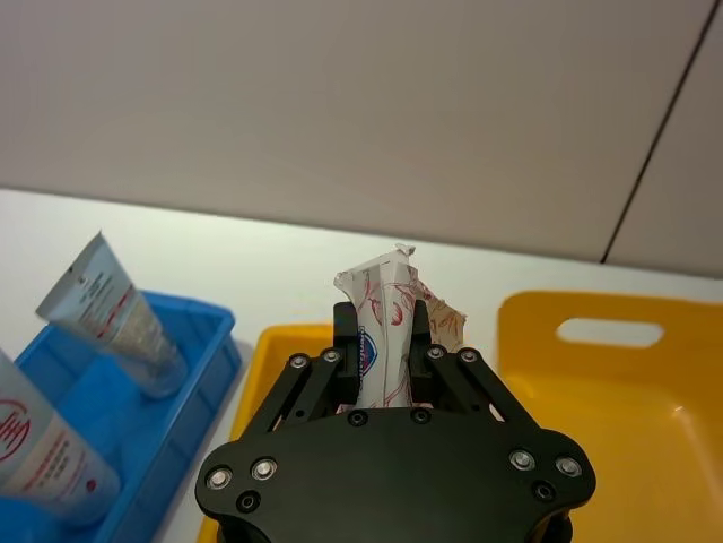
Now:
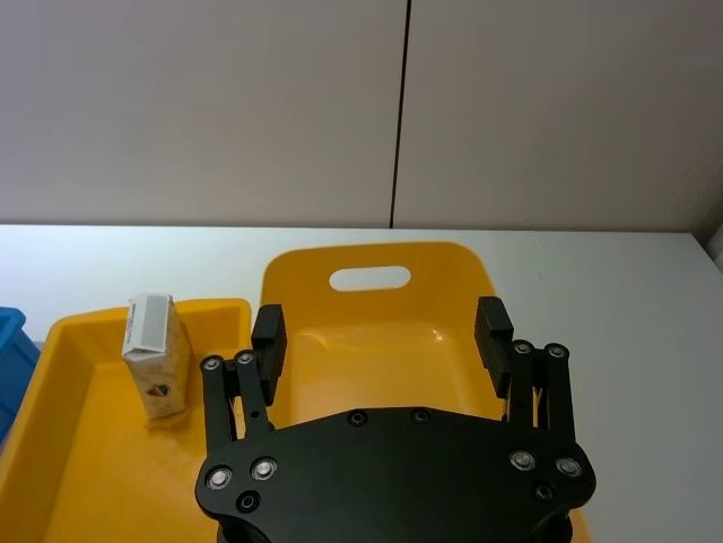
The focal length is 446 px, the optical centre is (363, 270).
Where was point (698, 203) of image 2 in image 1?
out of view
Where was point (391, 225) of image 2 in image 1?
[604, 260]
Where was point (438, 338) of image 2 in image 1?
[676, 414]
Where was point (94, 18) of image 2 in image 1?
[337, 20]
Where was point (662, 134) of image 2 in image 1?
out of view
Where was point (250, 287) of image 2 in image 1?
hidden
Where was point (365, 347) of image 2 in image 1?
[582, 409]
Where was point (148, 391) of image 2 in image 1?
hidden
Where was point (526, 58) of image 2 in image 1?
out of view
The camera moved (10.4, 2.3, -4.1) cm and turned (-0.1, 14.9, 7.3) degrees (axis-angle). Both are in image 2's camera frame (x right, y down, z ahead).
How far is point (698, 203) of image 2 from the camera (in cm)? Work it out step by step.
Same point in image 1: out of view, so can't triangulate
Depth by eye ≈ 57.8 cm
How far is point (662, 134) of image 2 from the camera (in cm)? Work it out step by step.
Same point in image 1: out of view, so can't triangulate
Depth by eye ≈ 49.7 cm
